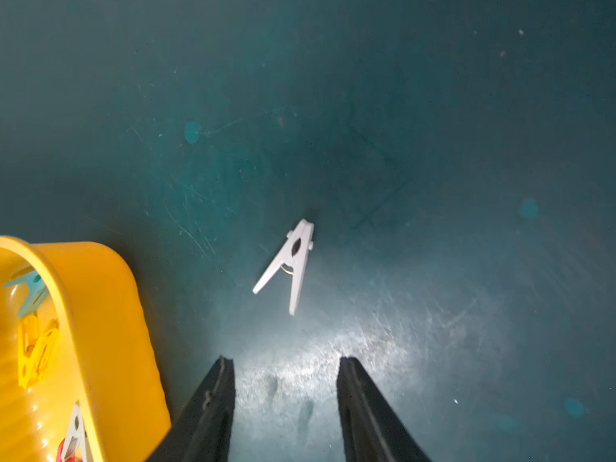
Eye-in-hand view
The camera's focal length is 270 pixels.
Determine whether the blue clothespin is positioned to the right of the gripper in the frame. Answer in JSON.
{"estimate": false}

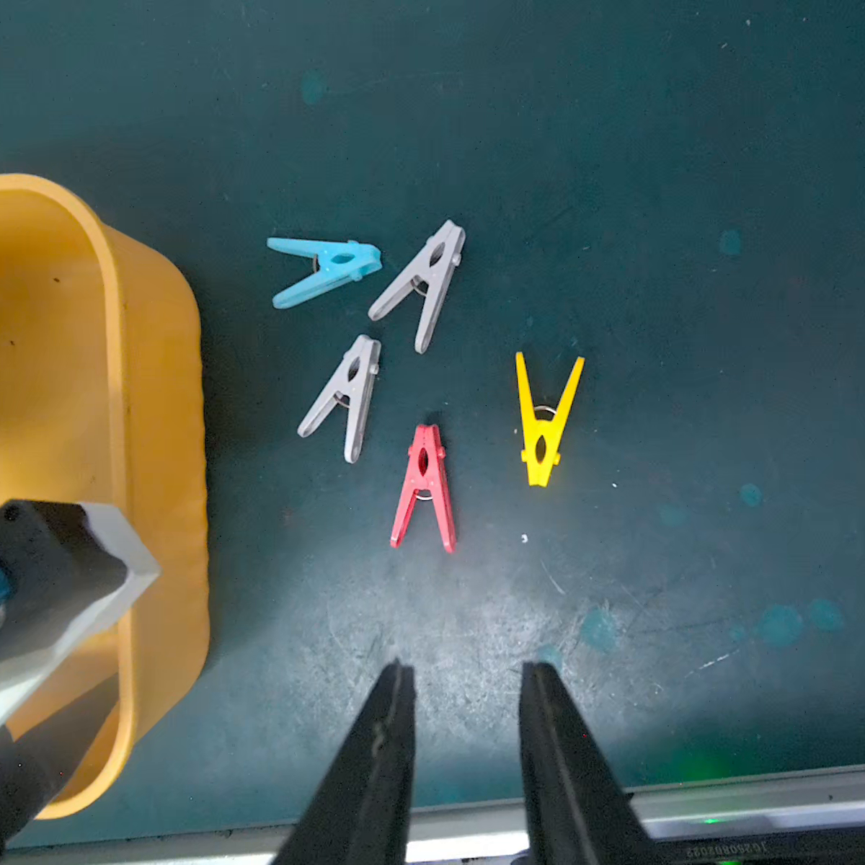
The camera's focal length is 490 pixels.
Determine whether the red clothespin at (424, 478) is positioned to the right of the gripper in the frame. Answer in JSON.
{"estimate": false}

